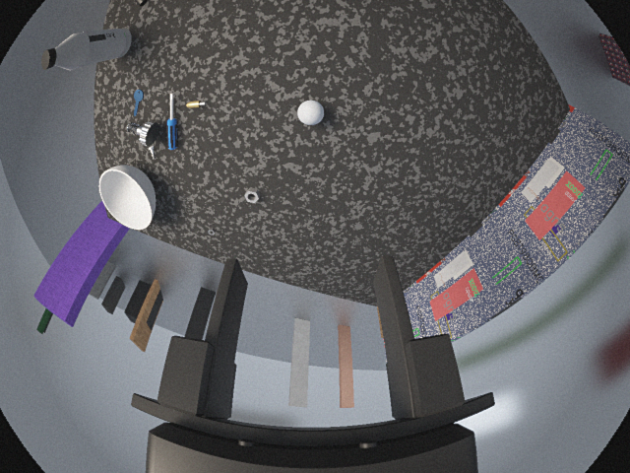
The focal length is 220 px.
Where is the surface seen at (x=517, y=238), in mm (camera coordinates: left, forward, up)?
(-448, 350, -5)

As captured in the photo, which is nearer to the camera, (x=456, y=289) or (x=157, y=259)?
(x=456, y=289)

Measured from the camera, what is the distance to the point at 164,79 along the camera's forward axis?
0.255m

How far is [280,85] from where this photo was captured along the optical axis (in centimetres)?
28.6

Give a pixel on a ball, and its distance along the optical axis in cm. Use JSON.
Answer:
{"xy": [310, 112], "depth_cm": 28.4}

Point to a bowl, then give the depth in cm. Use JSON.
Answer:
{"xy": [128, 196], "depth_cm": 40.8}

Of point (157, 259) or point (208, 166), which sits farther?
point (157, 259)

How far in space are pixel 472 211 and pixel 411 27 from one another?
0.416 meters

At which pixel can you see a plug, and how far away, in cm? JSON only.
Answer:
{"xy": [195, 104], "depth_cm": 28.8}

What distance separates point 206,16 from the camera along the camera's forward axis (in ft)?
0.625

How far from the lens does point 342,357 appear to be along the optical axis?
241.7 cm

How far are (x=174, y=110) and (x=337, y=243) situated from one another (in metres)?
0.447

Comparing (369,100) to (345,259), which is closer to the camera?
(369,100)

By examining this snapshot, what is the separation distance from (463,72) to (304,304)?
236.9cm

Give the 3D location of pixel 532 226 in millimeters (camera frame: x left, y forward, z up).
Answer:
(-468, 318, 22)

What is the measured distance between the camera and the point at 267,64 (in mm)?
261

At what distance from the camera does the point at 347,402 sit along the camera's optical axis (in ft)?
6.629

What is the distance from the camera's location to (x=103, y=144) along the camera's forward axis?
317mm

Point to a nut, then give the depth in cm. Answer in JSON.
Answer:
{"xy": [250, 197], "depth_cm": 42.9}

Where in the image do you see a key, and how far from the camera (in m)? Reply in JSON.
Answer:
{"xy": [138, 99], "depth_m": 0.267}

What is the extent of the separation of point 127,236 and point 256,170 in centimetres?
221.0

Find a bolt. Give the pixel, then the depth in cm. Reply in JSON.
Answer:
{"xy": [145, 132], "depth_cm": 28.0}

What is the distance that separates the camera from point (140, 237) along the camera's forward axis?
170.8 cm
